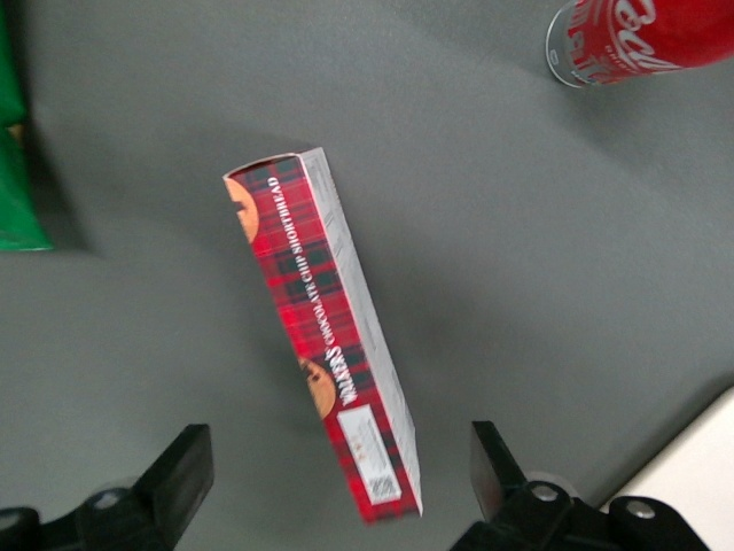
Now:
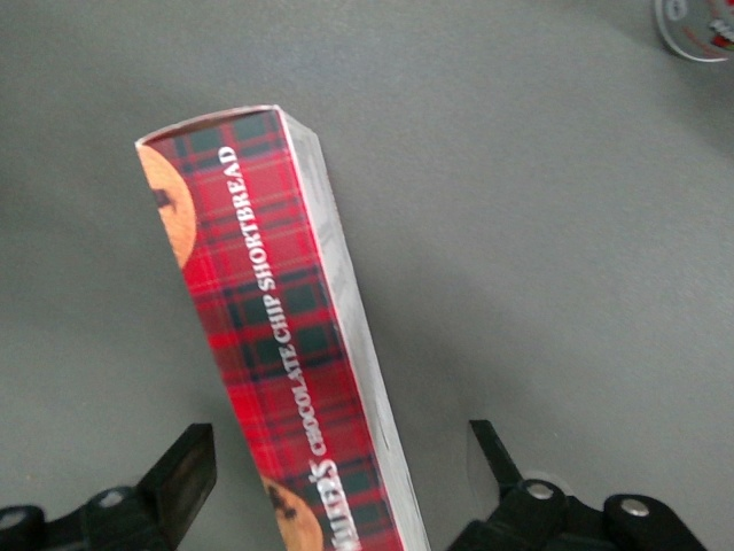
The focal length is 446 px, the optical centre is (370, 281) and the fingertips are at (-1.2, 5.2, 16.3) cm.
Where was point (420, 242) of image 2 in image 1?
[396, 217]
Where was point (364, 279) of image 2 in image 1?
[358, 243]
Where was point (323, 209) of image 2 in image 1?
[327, 203]
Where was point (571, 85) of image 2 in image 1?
[492, 107]
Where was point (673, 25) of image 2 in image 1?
[555, 67]
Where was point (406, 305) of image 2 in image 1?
[388, 259]
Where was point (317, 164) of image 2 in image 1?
[322, 174]
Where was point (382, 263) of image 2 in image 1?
[370, 231]
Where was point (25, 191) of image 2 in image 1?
[135, 194]
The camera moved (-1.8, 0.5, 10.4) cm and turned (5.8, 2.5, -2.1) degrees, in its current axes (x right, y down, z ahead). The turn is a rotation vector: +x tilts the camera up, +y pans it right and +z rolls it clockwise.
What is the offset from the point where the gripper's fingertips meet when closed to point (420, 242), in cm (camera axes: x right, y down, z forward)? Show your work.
Match in image 1: (396, 217)
Lens distortion: small
Corrected for the turn = (396, 217) rotated by (-5.8, -2.5, 2.1) degrees = (378, 263)
Disparity in x = 378 - 420 = -42 px
Pixels from centre = 378 - 370 = 8 px
Depth = (focal length * move right - pixels from centre * move ahead) / disparity = (446 * (-1.8) - 8 * 10.4) / (-42) = (-802.8 - 83.2) / (-42) = -886 / (-42) = 21.1 cm
Right of the camera = (x - centre x) * depth / focal length = (420 - 370) * 21.1 / 446 = 2.4 cm
Down from the camera = (y - centre y) * depth / focal length = (242 - 281) * 21.1 / 446 = -1.8 cm
Offset = (right, down, depth) - fingertips = (2.4, -1.8, 21.1) - (-1.2, 5.2, 16.3) = (3.6, -7.0, 4.8) cm
Is that point where the fingertips would close? no
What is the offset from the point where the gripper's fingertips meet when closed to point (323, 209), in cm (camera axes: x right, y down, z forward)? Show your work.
Match in image 1: (327, 203)
Lens distortion: small
Corrected for the turn = (327, 203) rotated by (-5.8, -2.5, 2.1) degrees = (310, 247)
Disparity in y = 247 - 209 = 38 px
Pixels from centre = 247 - 281 = -34 px
Depth = (focal length * move down - pixels from centre * move ahead) / disparity = (446 * 0.5 - (-34) * 10.4) / 38 = (223 - (-353.6)) / 38 = 576.6 / 38 = 15.2 cm
Right of the camera = (x - centre x) * depth / focal length = (323 - 370) * 15.2 / 446 = -1.6 cm
Down from the camera = (y - centre y) * depth / focal length = (209 - 281) * 15.2 / 446 = -2.5 cm
Offset = (right, down, depth) - fingertips = (-1.6, -2.5, 15.2) - (-1.2, 5.2, 16.3) = (-0.4, -7.7, -1.1) cm
Is that point where the fingertips would close? no
